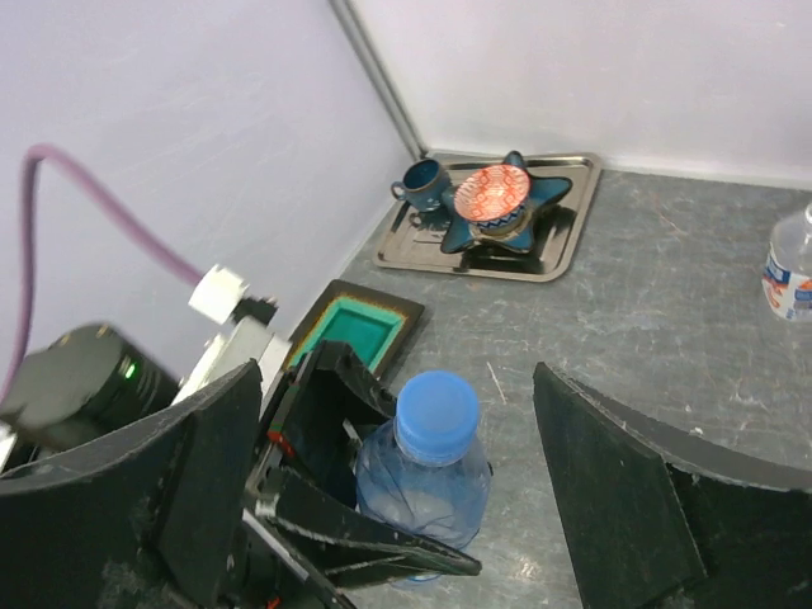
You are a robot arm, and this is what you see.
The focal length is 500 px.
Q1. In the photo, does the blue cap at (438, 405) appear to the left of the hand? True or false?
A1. False

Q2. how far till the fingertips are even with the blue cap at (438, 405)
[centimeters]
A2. 1.5 cm

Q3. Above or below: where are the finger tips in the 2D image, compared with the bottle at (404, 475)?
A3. Above

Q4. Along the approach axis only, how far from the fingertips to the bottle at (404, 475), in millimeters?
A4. 10 mm

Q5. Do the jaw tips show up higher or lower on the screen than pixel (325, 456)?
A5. Higher

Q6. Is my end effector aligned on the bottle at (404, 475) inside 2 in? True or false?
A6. False

